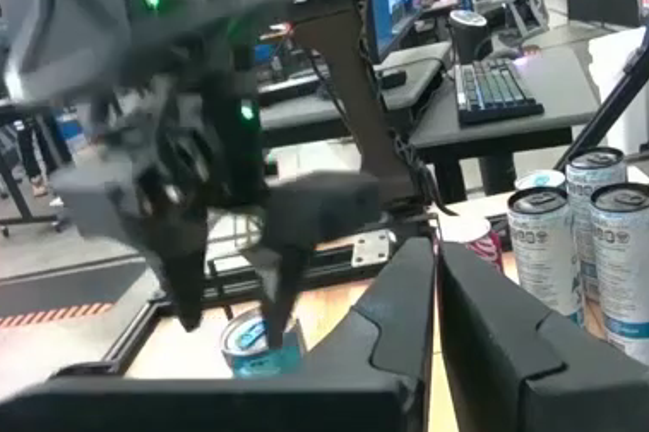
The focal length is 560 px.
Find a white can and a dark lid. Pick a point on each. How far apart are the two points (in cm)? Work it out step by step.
White can: at (540, 213), depth ≈ 47.4 cm
Dark lid: at (627, 196), depth ≈ 46.1 cm
Difference in the image plane ≈ 7.1 cm
Depth difference = 47.4 - 46.1 = 1.3 cm
Total distance = sqrt(difference in the image plane^2 + depth difference^2) = sqrt(7.1^2 + 1.3^2) = 7.2 cm
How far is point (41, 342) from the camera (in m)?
2.606
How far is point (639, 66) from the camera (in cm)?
64.9
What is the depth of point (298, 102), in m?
1.256
